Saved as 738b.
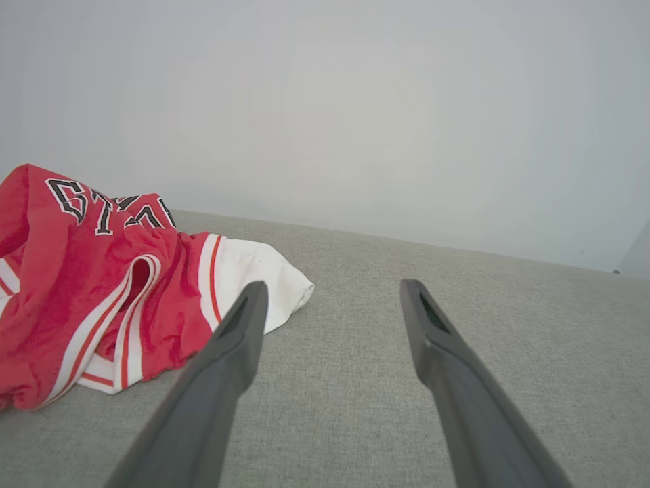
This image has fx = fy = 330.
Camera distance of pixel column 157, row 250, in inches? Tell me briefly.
Roughly 10.4 inches.
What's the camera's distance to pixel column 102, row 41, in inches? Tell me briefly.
Looks like 17.9 inches.
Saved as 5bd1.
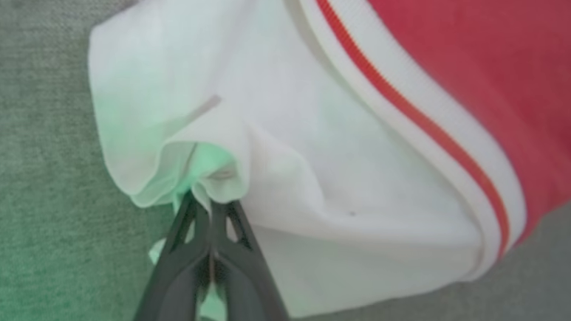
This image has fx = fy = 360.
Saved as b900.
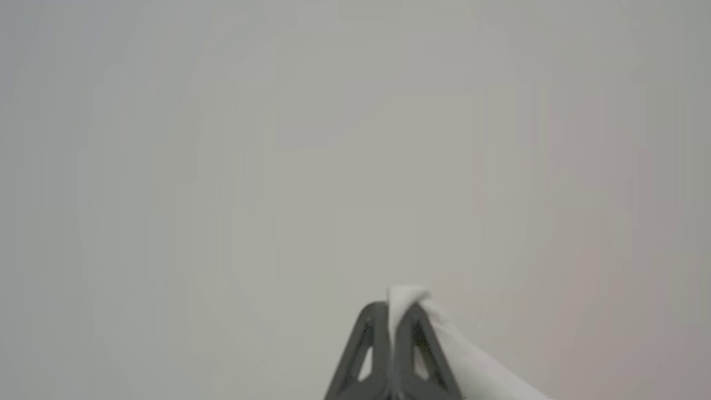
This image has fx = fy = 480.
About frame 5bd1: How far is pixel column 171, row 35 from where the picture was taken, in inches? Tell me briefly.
About 3.4 inches.
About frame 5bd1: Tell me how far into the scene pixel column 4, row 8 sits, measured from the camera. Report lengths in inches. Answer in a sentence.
The depth is 2.9 inches.
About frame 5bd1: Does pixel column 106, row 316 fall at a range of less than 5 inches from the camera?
Yes
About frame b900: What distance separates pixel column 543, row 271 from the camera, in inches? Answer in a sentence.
The camera is 14.4 inches from pixel column 543, row 271.
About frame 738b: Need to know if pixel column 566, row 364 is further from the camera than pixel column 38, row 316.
Yes
